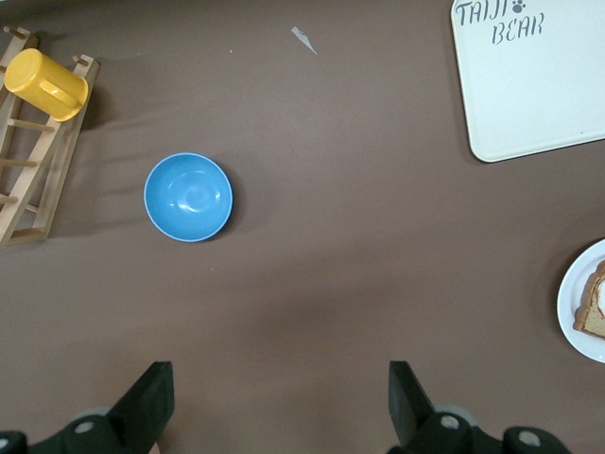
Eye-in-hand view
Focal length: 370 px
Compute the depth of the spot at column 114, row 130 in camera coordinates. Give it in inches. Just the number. 23.0
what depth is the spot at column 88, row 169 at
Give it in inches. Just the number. 23.4
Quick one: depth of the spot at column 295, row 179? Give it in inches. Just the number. 23.4
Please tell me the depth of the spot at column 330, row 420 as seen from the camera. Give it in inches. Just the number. 25.4
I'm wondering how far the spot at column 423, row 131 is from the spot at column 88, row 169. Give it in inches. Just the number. 21.5
